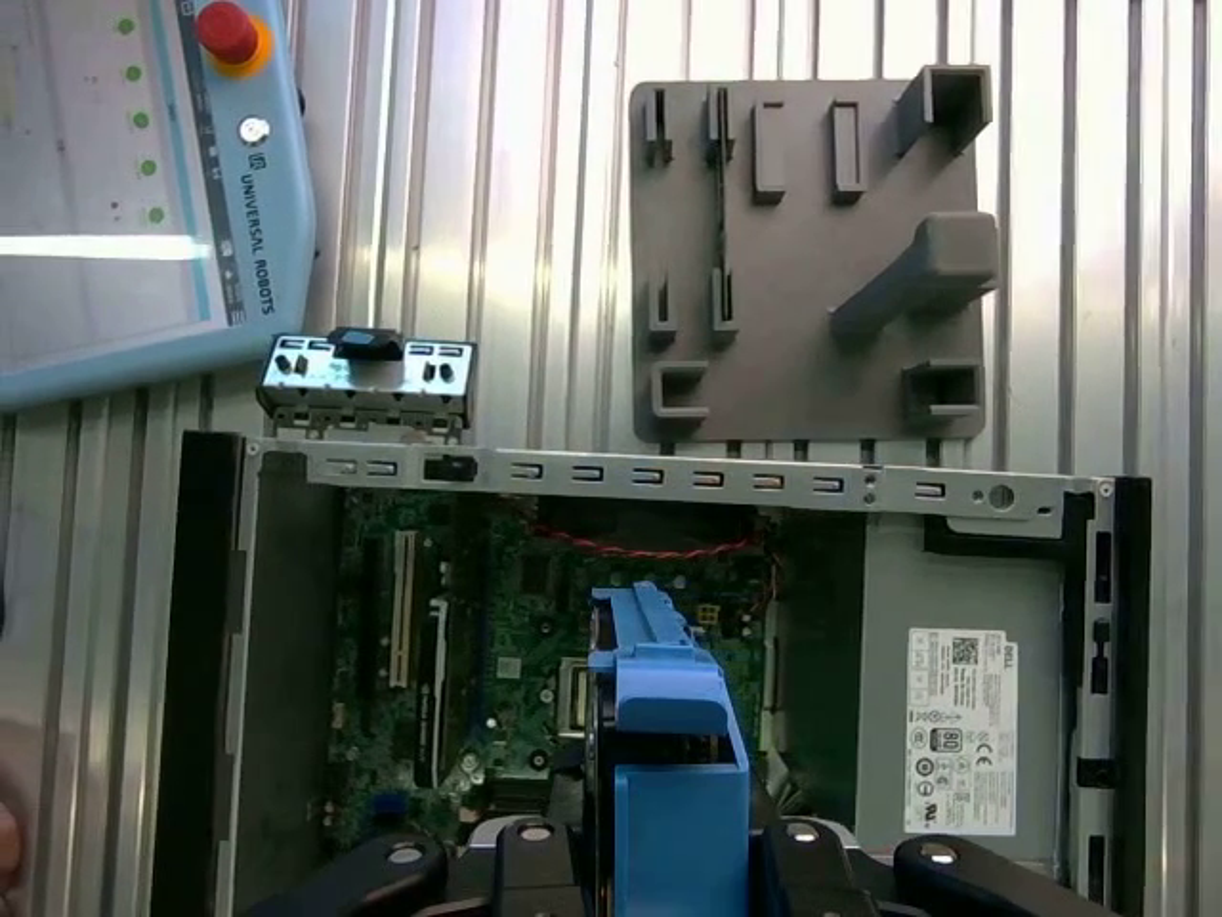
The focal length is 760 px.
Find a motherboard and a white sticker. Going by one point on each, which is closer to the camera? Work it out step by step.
Motherboard: pixel (464, 587), depth: about 37.5 cm
White sticker: pixel (961, 778), depth: about 28.4 cm
Compare the depths: 28.4 < 37.5
Closer: white sticker
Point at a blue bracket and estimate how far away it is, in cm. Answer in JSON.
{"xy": [680, 812], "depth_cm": 11.1}
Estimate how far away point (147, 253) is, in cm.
42.2
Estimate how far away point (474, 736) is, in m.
0.412
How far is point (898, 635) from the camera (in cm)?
28.8
